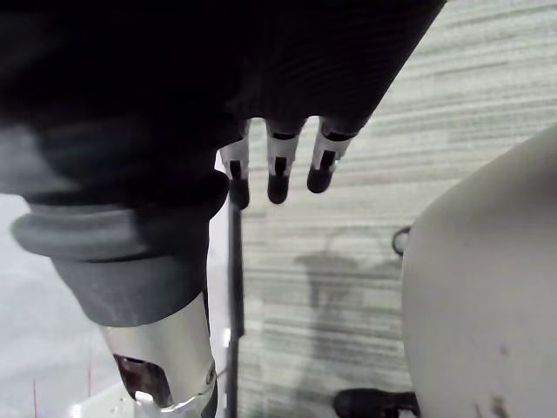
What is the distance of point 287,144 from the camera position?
0.423ft

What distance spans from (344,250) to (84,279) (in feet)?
1.792

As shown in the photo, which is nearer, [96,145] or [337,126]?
[96,145]

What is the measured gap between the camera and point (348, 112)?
0.292 ft

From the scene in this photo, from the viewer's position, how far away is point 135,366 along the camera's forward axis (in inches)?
2.96

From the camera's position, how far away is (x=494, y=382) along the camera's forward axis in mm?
104

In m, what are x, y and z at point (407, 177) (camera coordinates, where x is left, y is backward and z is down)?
(-0.268, -0.523, -0.077)

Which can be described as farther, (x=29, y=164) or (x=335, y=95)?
(x=335, y=95)

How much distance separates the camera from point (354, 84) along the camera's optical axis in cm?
7.6

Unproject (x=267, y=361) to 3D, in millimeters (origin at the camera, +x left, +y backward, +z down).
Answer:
(11, -624, 345)

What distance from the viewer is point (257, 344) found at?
25.12 inches

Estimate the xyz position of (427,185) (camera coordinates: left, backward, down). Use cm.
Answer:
(-29.9, -50.8, -6.0)

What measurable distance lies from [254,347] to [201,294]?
63.1 centimetres

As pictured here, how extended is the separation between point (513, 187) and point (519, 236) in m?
0.027

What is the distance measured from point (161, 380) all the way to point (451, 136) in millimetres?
591

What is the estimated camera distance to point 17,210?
271mm

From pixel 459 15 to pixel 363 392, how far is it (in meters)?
0.761

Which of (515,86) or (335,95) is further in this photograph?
(515,86)

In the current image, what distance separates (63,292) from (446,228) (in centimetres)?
38.9

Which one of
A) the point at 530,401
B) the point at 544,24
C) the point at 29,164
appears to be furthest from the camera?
the point at 544,24

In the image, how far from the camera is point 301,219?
23.99 inches

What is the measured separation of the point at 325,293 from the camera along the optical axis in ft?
1.899

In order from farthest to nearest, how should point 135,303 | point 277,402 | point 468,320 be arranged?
point 277,402 → point 468,320 → point 135,303
